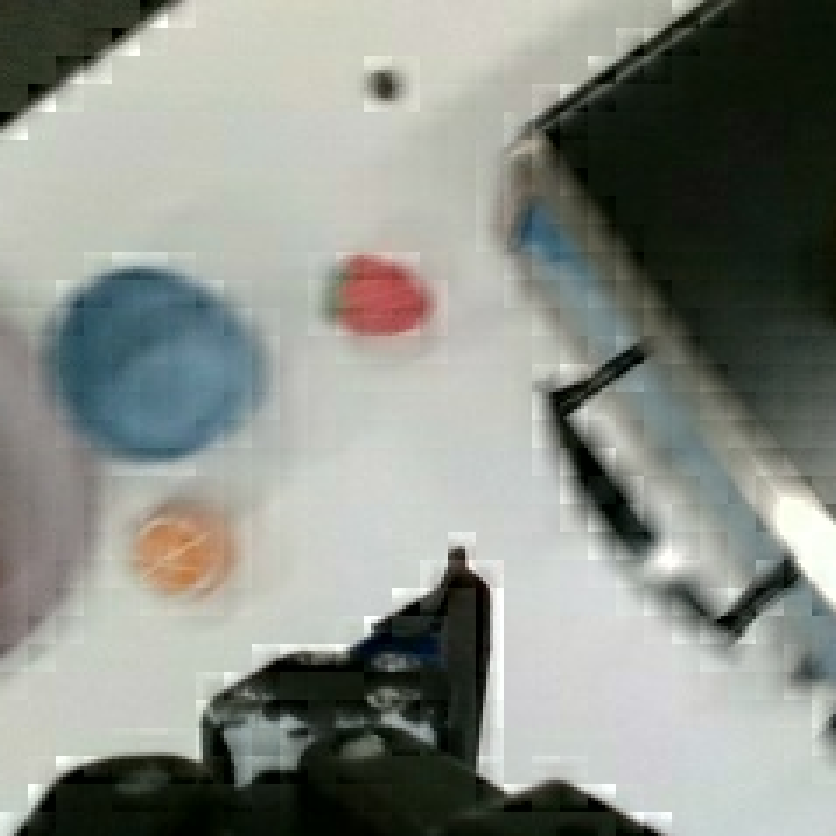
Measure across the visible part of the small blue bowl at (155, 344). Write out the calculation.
Physical size ~ 10.5 cm
Edges: (80, 293), (221, 434)
Apparent size = sqrt((221 - 80)**2 + (434 - 293)**2) = 199 px
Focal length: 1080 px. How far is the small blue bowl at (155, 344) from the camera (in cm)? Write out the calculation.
Depth = focal length * physical size / apparent size = 1080 * 10.5 / 199 = 57.0 cm
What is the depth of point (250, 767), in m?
0.102
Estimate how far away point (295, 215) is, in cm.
59.7
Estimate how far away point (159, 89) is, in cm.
59.5
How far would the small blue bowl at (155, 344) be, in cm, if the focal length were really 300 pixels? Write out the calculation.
Depth = focal length * physical size / apparent size = 300 * 10.5 / 199 = 15.8 cm
